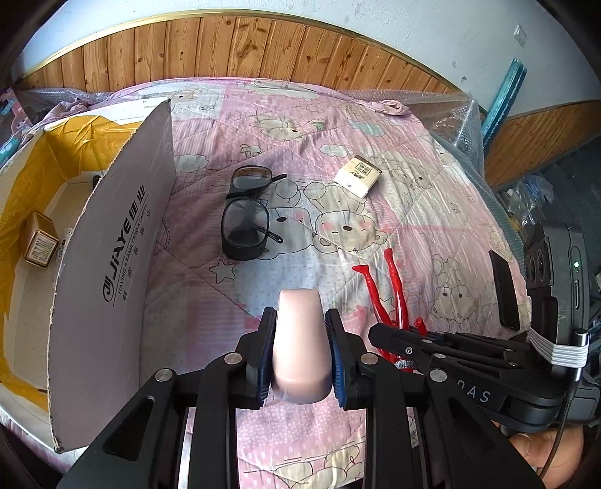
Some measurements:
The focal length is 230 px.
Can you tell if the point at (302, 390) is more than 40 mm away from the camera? Yes.
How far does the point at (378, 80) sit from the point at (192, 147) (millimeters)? 617 mm.
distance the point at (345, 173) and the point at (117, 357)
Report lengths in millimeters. 347 mm.
